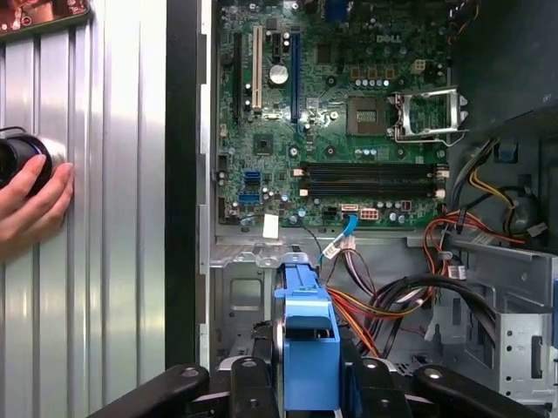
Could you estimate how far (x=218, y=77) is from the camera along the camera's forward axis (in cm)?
37.2

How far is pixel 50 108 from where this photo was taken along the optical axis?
0.39 metres

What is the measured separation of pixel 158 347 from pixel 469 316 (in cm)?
34.9

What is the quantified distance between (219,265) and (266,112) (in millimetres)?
204

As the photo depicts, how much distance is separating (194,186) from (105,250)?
23.6cm

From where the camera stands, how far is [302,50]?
374 millimetres

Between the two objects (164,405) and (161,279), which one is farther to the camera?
(161,279)

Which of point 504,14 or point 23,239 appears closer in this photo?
point 504,14

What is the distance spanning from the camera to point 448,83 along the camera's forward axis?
37.2 centimetres

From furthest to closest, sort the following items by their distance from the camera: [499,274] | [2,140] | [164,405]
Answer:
[2,140]
[499,274]
[164,405]

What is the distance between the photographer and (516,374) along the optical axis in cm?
22.7

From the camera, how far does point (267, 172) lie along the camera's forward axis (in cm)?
37.3

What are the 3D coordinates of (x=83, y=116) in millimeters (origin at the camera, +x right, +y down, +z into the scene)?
(-223, -111, 390)

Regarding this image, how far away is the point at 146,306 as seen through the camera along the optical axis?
392mm

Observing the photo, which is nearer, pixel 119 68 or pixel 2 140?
pixel 2 140

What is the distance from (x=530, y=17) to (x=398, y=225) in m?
0.21

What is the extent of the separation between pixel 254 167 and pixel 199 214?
16.3cm

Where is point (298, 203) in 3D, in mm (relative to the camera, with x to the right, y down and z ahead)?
(21, -11, 373)

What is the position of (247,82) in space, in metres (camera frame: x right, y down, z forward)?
(-0.034, -0.141, 0.369)

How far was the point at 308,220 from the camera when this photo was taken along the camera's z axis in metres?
0.37

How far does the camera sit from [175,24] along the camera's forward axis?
0.697ft

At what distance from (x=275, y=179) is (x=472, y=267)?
21.2cm

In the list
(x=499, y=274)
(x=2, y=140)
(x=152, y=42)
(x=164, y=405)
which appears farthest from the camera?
(x=152, y=42)
